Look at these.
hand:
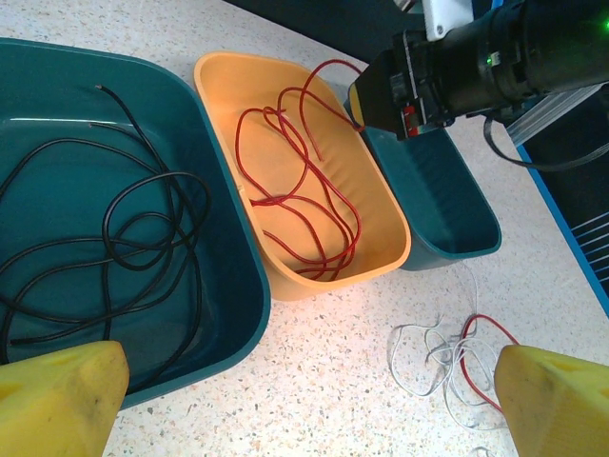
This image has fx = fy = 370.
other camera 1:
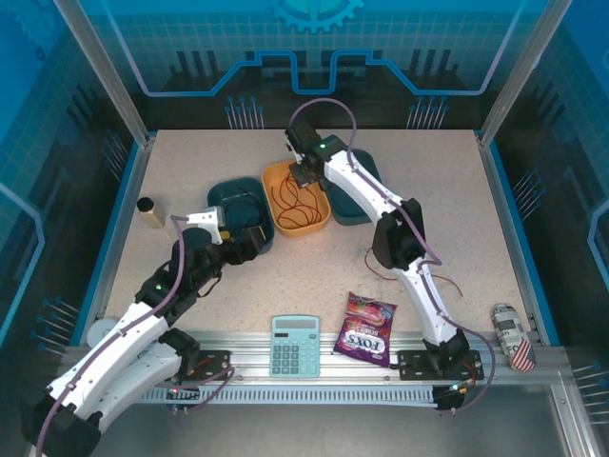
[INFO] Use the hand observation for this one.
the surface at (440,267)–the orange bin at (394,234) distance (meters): 0.101
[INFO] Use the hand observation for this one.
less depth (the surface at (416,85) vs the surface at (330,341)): surface at (416,85)
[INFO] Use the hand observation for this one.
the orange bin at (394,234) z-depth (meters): 0.357
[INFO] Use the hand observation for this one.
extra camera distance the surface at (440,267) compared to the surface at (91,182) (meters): 0.137
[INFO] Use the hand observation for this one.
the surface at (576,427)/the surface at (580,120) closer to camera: surface at (576,427)
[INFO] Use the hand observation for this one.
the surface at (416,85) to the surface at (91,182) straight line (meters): 0.248
